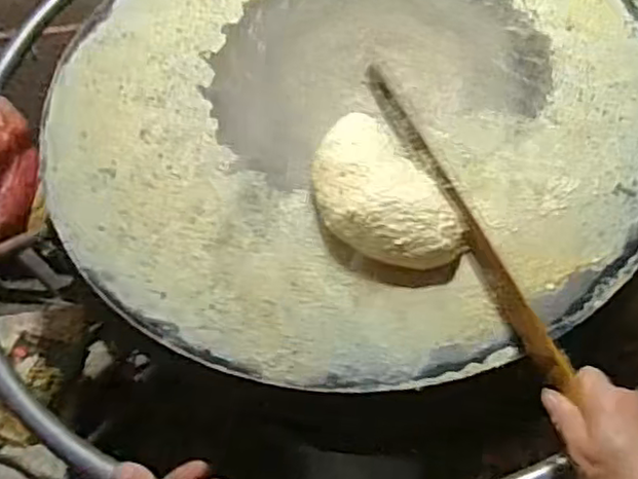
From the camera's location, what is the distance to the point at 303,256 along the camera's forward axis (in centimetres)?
58.4

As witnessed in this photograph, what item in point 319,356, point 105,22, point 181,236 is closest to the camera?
point 319,356

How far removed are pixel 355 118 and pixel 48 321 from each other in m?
0.454

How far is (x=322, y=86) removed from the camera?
0.670m

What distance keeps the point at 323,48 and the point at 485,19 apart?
0.183m

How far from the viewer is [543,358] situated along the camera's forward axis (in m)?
0.481

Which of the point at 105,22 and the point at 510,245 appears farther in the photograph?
the point at 105,22

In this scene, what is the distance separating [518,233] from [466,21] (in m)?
0.270

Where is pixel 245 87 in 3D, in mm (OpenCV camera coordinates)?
(-72, -156, 683)

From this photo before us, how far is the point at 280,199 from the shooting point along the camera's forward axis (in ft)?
2.013

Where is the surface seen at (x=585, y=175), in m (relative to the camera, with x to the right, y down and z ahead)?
(0.250, -0.060, 0.579)

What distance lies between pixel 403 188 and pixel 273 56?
0.243 metres

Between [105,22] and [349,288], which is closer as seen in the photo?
[349,288]

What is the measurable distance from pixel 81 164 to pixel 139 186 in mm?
63

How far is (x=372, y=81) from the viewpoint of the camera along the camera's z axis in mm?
655

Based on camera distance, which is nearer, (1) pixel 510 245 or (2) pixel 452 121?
(1) pixel 510 245

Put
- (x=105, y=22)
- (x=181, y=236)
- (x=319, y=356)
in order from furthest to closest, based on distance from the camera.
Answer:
1. (x=105, y=22)
2. (x=181, y=236)
3. (x=319, y=356)

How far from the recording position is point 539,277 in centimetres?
54.1

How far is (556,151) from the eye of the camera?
0.597 metres

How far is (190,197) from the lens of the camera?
62.7 cm

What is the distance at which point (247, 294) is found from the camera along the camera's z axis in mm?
578

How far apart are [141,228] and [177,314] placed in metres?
0.089

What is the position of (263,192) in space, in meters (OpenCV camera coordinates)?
(-0.047, -0.045, 0.619)
